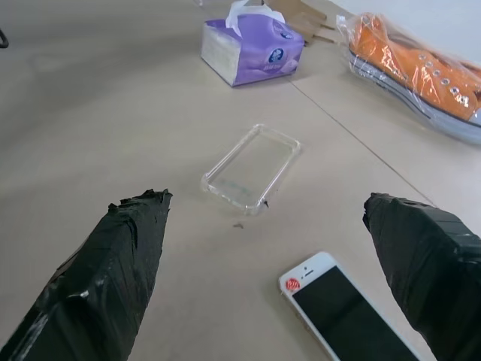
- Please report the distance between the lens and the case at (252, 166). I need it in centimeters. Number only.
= 31.1
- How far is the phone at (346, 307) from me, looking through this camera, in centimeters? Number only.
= 22.0
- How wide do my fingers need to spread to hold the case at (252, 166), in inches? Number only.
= 2.5
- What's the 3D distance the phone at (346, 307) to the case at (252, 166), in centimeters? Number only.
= 15.7
